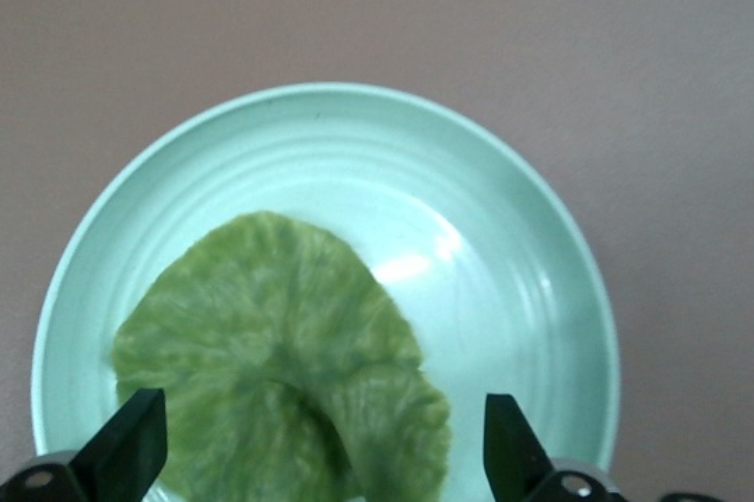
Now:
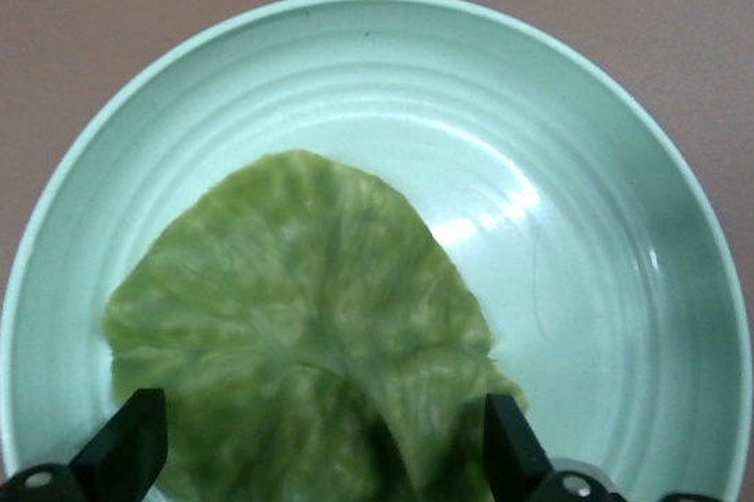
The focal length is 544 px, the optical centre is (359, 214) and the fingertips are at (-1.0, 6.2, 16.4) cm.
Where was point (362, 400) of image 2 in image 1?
[317, 407]
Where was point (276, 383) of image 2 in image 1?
[249, 396]
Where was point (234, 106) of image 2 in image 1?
[213, 175]
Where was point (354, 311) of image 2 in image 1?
[311, 337]
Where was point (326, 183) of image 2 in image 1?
[287, 237]
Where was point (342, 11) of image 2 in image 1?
[297, 100]
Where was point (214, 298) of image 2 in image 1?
[199, 329]
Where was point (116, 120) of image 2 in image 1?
[120, 192]
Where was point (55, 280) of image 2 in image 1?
[73, 319]
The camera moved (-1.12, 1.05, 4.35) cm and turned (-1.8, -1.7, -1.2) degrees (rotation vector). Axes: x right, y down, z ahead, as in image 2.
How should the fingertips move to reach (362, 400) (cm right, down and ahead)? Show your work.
Match in image 1: (317, 407)
Lens distortion: small
Without the rotation = (317, 407) rotated by (1.8, 1.7, 1.2) degrees = (330, 387)
Shift in x = 330 - 362 = -32 px
Pixels from centre = 330 - 359 = -29 px
Depth = (focal length × move right - pixels from centre × move ahead) / shift = (544 × (-1.12) - (-29) × 4.35) / (-32) = (-609.28 - (-126.15)) / (-32) = -483.13 / (-32) = 15.1 cm
Right of the camera = (x - centre x) × depth / focal length = (362 - 359) × 15.1 / 544 = 0.1 cm
Down from the camera = (y - centre y) × depth / focal length = (400 - 214) × 15.1 / 544 = 5.2 cm
From the fingertips = (right, down, depth) - fingertips = (0.1, 5.2, 15.1) - (-1.0, 6.2, 16.4) = (1.1, -1.0, -1.3) cm
Would the fingertips close on that exact spot? maybe
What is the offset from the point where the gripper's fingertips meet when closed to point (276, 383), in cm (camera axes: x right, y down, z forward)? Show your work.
Match in image 1: (249, 396)
Lens distortion: small
Without the rotation = (249, 396) rotated by (1.8, 1.7, 1.2) degrees = (263, 374)
Shift in x = 263 - 276 = -13 px
Pixels from centre = 263 - 359 = -96 px
Depth = (focal length × move right - pixels from centre × move ahead) / shift = (544 × (-1.12) - (-96) × 4.35) / (-13) = (-609.28 - (-417.6)) / (-13) = -191.68 / (-13) = 14.7 cm
Right of the camera = (x - centre x) × depth / focal length = (276 - 359) × 14.7 / 544 = -2.2 cm
Down from the camera = (y - centre y) × depth / focal length = (383 - 214) × 14.7 / 544 = 4.6 cm
From the fingertips = (right, down, depth) - fingertips = (-2.2, 4.6, 14.7) - (-1.0, 6.2, 16.4) = (-1.2, -1.6, -1.7) cm
Would the fingertips close on that exact spot? maybe
